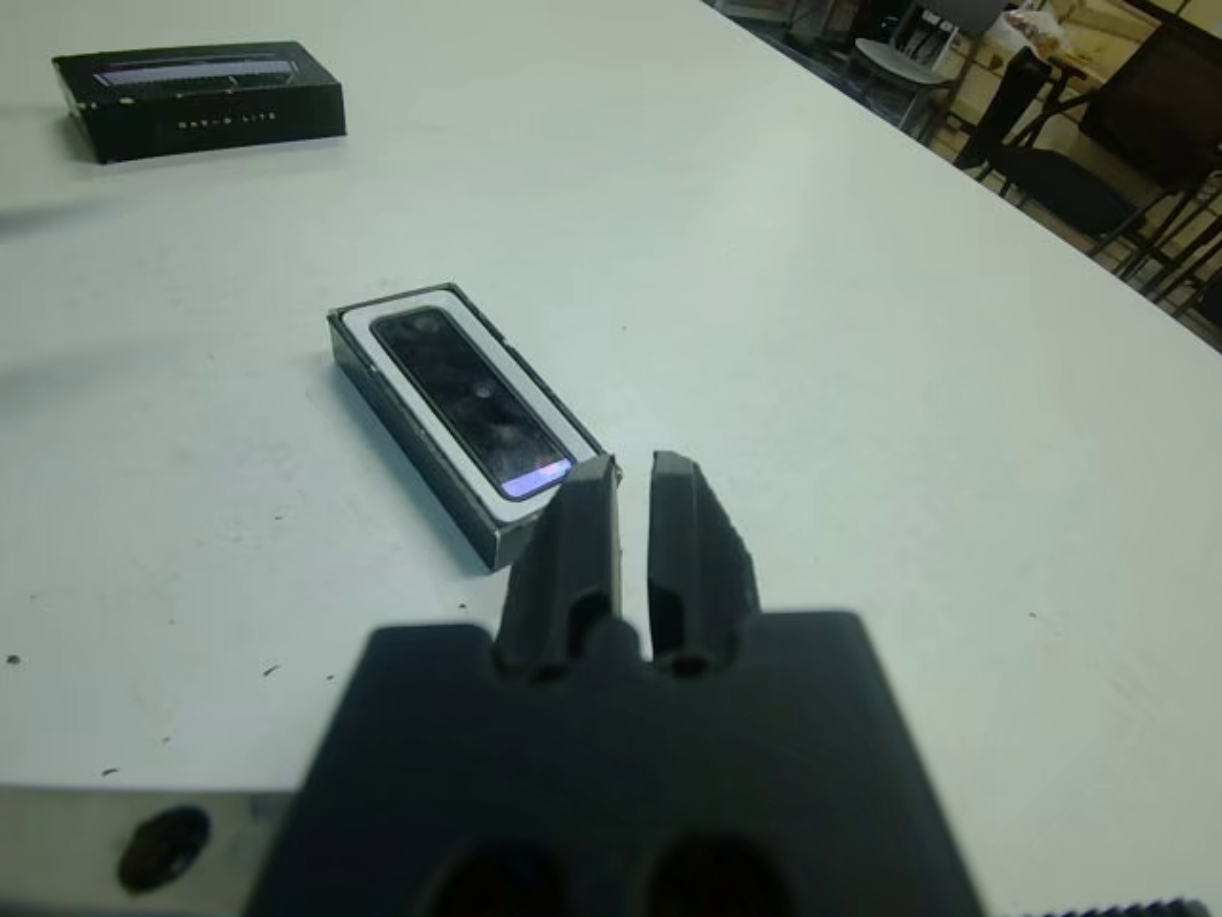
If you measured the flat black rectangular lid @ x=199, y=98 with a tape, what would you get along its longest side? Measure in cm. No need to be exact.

11cm

